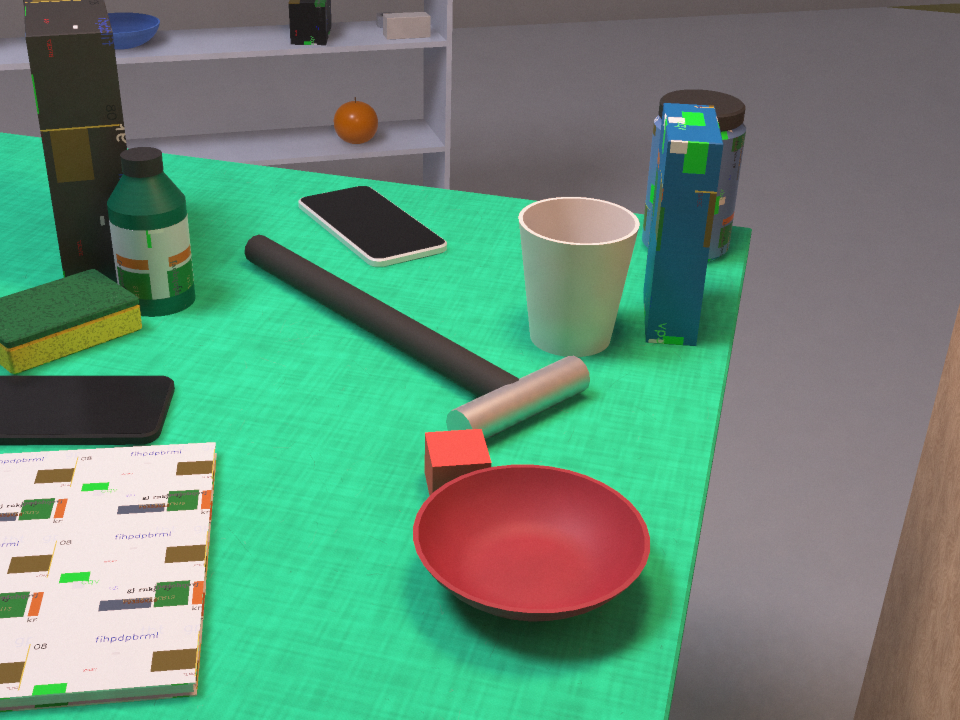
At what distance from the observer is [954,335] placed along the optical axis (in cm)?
110.8

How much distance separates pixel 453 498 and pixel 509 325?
0.858ft

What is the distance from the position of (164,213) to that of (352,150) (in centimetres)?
135.7

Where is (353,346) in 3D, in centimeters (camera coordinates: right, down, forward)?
(-9.4, -1.0, 89.8)

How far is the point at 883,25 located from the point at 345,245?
4.275 meters

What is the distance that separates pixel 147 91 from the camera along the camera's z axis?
3.781 m

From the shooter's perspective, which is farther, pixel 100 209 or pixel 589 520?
pixel 100 209

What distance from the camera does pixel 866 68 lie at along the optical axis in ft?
13.894

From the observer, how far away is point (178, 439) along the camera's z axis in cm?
78.5

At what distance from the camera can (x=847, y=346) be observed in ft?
8.099

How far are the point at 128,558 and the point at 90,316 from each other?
26.6 cm

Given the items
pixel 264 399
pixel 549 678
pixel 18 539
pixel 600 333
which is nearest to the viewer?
pixel 549 678

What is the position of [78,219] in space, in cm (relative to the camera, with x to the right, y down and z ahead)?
(-31.1, -10.9, 93.3)

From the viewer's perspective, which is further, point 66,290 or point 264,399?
point 66,290

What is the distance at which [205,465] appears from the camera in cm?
74.4

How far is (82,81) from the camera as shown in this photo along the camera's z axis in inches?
34.81

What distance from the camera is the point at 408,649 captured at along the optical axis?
624 millimetres

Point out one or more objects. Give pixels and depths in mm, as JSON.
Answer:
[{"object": "phone", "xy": [372, 226], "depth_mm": 1070}, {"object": "sponge", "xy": [64, 319], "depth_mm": 864}]
